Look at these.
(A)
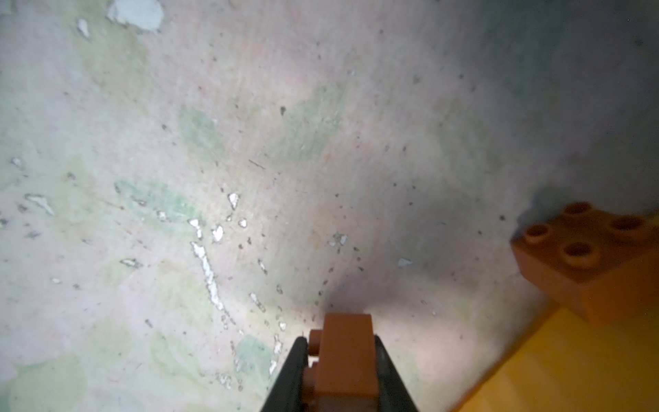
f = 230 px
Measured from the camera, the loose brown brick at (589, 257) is 3.0 inches away.
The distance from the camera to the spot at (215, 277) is 4.1 inches.
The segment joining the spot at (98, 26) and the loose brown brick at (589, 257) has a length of 6.8 inches.
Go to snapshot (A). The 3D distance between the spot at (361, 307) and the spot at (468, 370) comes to 2.8 inches.
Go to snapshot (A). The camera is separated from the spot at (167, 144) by 3.4 inches.
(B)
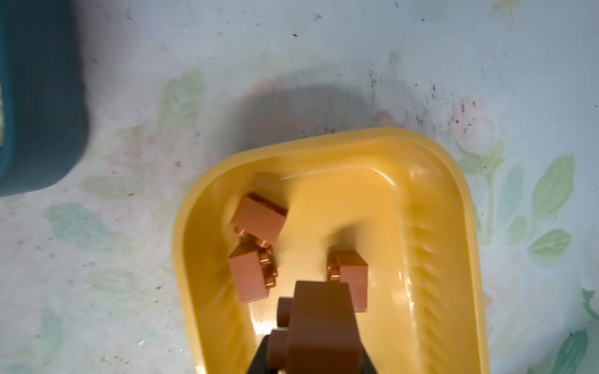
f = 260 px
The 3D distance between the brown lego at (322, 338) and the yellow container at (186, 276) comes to 4.1 inches.
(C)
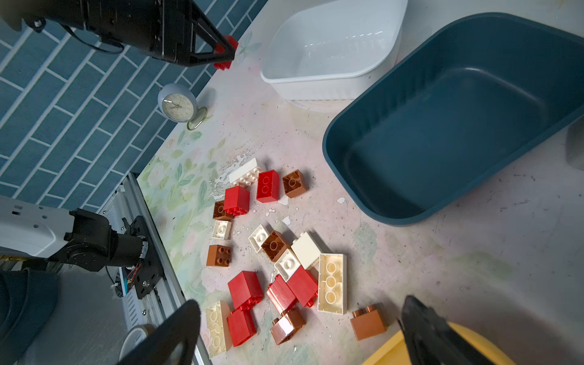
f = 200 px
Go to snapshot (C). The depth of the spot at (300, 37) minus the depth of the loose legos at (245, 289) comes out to 5.6 inches.
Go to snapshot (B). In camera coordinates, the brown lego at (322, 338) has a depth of 2.4 inches.
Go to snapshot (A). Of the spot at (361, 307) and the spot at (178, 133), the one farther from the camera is the spot at (361, 307).
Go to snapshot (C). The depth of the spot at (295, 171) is 13.1 inches.
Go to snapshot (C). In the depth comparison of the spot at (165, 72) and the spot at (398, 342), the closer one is the spot at (398, 342).
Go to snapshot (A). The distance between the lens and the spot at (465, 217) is 3.9 inches.
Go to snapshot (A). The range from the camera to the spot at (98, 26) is 2.9 inches.
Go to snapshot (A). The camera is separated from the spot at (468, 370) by 4.9 inches.
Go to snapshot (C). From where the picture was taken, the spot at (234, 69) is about 22.9 inches away.
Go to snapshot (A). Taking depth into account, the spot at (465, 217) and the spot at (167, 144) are 4.8 inches apart.
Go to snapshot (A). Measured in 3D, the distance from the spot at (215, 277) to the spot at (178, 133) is 2.2 inches.
